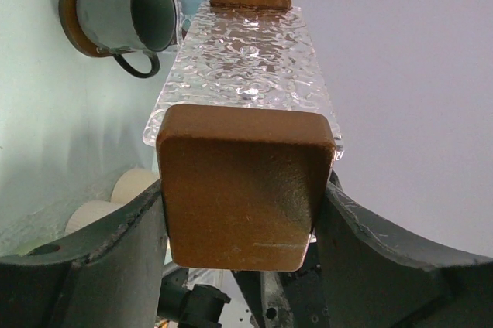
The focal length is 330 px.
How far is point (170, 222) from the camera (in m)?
0.120
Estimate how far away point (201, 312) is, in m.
0.565
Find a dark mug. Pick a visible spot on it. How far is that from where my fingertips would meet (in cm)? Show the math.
Where the fingertips would meet: pixel (246, 185), depth ≈ 14.9 cm
Dark mug: pixel (125, 3), depth ≈ 36.1 cm
Ahead = object depth - fingertip depth = 36.1 - 14.9 = 21.2 cm
Right of the fingertips ≈ -13.4 cm
Down from the fingertips ≈ -17.1 cm
Distance = √(ahead² + right² + down²) = √(21.2² + (-13.4)² + (-17.1)²) = 30.4 cm
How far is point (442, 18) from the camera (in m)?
0.762
